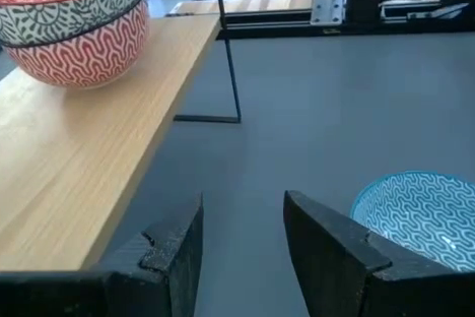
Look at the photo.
Would the part of the light blue bowl near x=449, y=215 survive a crop that discards the left half of the image?
Yes.

If we cropped this photo down to only its left half, would the part of the red bowl near x=85, y=51 still be in it?
Yes.

For someone being photographed and looking back at this camera, is the red bowl near x=85, y=51 on their right or left?
Right.

